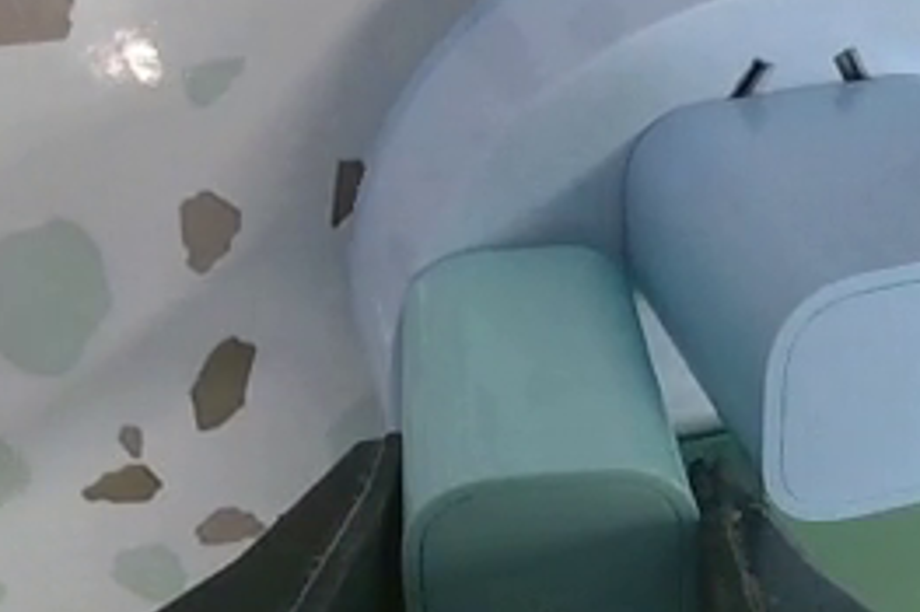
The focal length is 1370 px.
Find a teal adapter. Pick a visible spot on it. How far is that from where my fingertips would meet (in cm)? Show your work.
Where the fingertips would meet: at (552, 478), depth ≈ 14.8 cm
Teal adapter: at (547, 494), depth ≈ 12.0 cm
Ahead = object depth − fingertip depth = 12.0 − 14.8 = -2.8 cm
Right of the fingertips ≈ 0.1 cm
Down from the fingertips ≈ -0.3 cm
Distance = √(ahead² + right² + down²) = √((-2.8)² + 0.1² + (-0.3)²) = 2.8 cm
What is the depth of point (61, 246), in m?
0.173
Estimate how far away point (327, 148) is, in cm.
19.1
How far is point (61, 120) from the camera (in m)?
0.169
